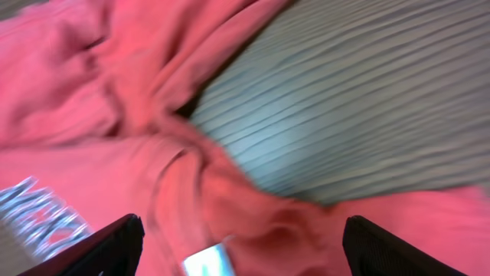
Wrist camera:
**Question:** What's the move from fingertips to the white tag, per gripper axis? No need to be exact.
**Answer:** Left: 28 mm, down: 108 mm and forward: 70 mm.

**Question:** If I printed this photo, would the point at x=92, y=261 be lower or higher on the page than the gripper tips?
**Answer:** Lower.

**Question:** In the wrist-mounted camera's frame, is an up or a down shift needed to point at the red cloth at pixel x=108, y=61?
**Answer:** Up.

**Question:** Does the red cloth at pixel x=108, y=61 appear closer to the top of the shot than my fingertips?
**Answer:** Yes.

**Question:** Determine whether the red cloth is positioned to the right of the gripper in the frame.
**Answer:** No.

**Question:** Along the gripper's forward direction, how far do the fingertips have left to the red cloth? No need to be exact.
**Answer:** Approx. 198 mm.

